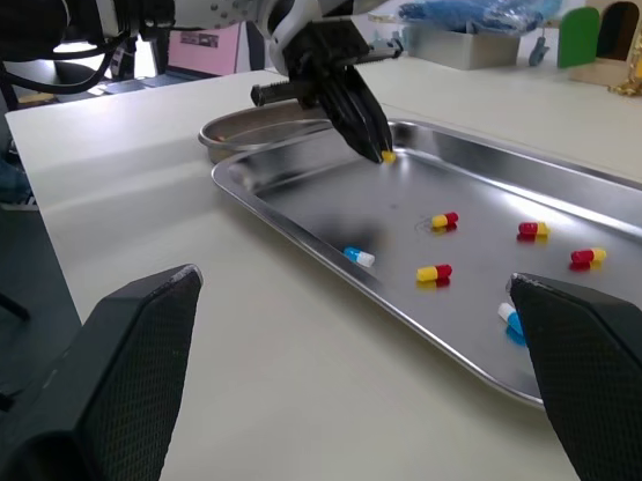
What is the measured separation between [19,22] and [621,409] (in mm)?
356

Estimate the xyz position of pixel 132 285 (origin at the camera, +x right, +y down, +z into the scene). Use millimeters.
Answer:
(-35, 8, 84)

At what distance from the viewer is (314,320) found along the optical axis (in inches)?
8.80

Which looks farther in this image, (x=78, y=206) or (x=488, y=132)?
(x=488, y=132)

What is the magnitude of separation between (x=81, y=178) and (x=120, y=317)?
0.38 meters

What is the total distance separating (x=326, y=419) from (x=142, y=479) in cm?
11.3

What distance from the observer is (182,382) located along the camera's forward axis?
0.09 metres

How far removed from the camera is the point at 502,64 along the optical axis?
707mm

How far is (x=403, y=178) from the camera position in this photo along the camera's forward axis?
14.31 inches

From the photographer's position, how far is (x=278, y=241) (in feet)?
0.95

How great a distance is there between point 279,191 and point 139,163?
157mm

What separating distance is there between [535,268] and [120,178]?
1.102 feet

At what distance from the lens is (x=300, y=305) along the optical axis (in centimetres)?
23.4

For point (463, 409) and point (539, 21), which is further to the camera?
point (539, 21)

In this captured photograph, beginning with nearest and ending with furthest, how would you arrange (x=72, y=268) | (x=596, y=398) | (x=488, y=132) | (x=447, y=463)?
1. (x=596, y=398)
2. (x=447, y=463)
3. (x=72, y=268)
4. (x=488, y=132)

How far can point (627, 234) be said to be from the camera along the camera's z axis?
274 mm

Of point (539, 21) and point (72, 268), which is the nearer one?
point (72, 268)

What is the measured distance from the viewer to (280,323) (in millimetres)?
223

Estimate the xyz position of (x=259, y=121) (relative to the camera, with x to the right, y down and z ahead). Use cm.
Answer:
(-6.5, -12.5, 47.9)

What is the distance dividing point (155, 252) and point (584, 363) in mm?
262

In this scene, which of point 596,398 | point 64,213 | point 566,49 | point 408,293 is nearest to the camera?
point 596,398

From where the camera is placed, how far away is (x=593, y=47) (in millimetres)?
580

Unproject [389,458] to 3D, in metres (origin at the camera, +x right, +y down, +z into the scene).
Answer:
(0.024, 0.077, 0.157)
